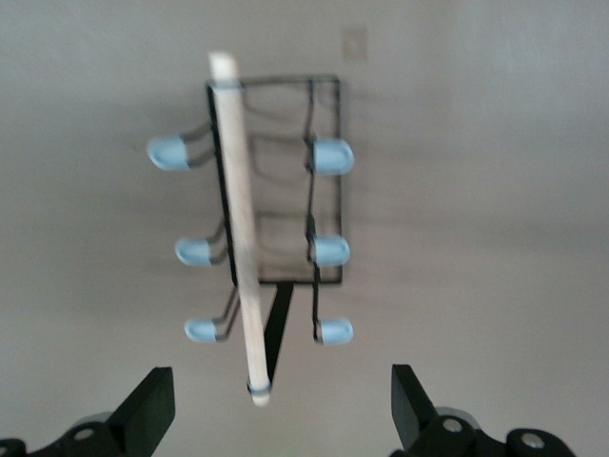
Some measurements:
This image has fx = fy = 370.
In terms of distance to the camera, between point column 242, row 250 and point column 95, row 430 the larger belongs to point column 242, row 250.
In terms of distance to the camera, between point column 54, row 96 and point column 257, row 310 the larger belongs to point column 54, row 96.
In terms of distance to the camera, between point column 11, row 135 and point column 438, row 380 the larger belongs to point column 438, row 380.
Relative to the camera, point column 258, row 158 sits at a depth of 394 mm.
